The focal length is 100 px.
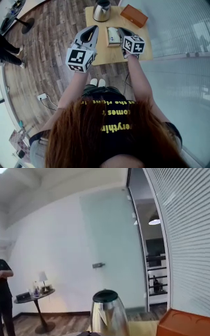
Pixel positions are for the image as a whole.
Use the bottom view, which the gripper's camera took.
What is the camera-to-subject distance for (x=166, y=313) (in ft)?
1.225

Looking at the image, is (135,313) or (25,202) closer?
(135,313)

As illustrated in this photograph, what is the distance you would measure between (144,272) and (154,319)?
0.802 m

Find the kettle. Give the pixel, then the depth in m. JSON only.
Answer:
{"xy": [106, 314], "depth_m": 0.297}

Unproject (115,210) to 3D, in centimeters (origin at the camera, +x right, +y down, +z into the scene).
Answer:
(19.4, -73.2, 187.4)

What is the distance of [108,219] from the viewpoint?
6.161 feet

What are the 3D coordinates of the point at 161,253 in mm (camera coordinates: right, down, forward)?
(1116, -10, 2016)

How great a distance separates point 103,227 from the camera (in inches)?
74.01

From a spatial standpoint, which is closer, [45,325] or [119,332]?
[119,332]

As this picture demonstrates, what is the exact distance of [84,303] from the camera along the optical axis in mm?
1857

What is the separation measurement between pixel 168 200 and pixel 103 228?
1.232m

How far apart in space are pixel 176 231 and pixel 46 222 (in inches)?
86.50

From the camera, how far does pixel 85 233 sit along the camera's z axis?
6.271 ft

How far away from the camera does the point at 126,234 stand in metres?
1.835

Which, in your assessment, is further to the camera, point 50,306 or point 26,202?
point 26,202

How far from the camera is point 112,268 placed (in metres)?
1.829

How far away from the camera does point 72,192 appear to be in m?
2.139

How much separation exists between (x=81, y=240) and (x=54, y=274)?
0.882 meters
